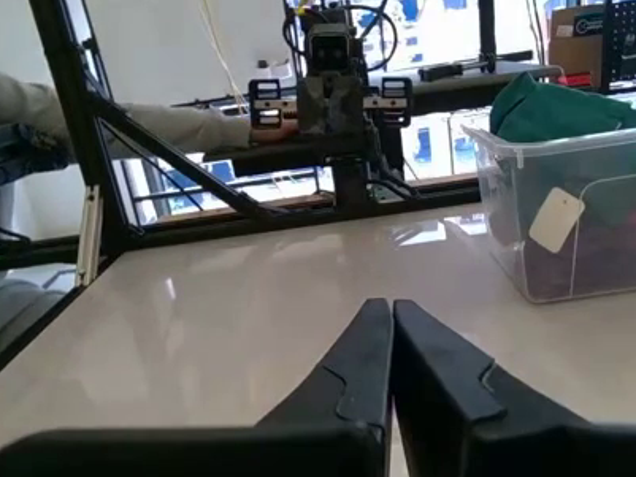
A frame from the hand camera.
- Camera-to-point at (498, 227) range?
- 51.9 cm
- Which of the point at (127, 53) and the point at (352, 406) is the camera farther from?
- the point at (127, 53)
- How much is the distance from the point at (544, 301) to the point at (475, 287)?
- 7.4 cm
